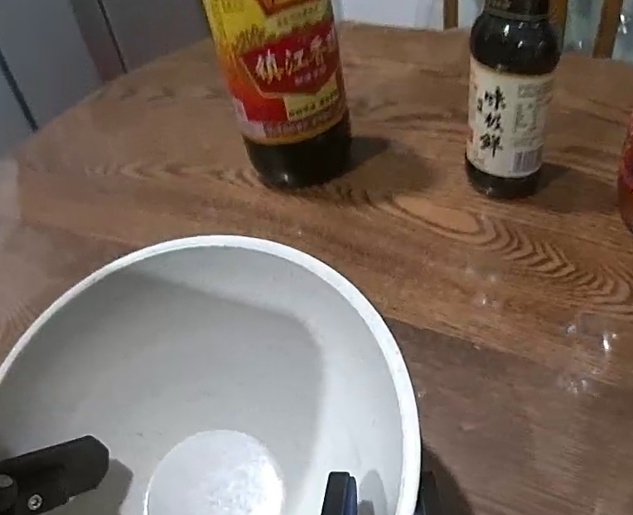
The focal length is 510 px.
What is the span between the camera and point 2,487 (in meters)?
0.11

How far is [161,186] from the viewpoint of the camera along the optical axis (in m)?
0.34

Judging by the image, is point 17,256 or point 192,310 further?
point 17,256

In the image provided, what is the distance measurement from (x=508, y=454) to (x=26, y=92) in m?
1.47

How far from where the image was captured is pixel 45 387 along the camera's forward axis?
157 millimetres

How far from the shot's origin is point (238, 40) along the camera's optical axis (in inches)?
9.24

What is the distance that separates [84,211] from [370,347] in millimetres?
284

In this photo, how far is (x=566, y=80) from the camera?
1.202ft

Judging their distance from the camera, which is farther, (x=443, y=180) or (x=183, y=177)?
(x=183, y=177)

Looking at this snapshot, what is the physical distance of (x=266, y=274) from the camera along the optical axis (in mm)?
160

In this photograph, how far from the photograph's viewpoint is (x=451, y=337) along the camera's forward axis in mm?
218

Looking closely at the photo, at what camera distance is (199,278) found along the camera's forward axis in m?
0.17

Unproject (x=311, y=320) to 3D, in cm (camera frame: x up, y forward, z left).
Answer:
(-1.9, 15.6, 0.1)

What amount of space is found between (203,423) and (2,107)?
1579 millimetres

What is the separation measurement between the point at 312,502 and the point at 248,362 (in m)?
0.05

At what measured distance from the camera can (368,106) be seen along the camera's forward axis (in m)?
0.36

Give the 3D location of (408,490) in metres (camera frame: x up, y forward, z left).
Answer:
(-0.048, 0.097, -0.019)

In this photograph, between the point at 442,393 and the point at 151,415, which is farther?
the point at 442,393

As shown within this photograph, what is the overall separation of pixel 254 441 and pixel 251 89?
174 millimetres

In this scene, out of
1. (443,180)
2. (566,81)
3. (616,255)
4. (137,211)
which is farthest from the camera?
(566,81)

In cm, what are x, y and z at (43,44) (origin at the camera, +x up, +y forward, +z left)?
(54.3, 104.5, 66.5)

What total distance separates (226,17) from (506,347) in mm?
202

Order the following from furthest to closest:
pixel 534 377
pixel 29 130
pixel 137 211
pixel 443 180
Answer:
pixel 29 130 → pixel 137 211 → pixel 443 180 → pixel 534 377
